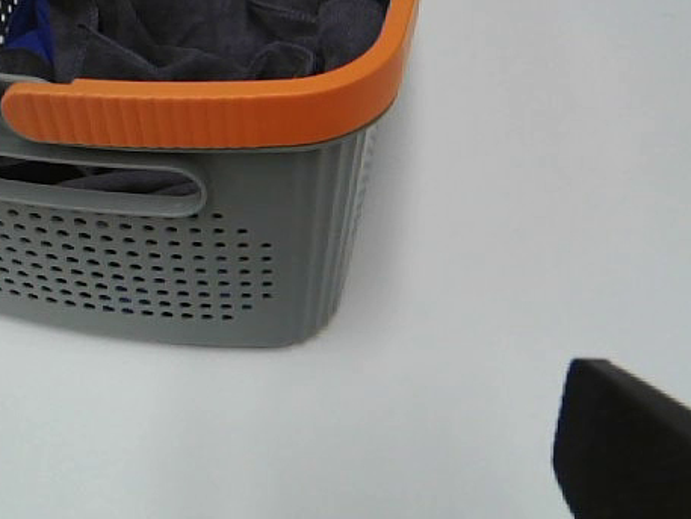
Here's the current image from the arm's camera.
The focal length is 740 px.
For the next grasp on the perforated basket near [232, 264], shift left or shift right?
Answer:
left
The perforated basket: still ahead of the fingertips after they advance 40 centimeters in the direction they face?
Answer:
no
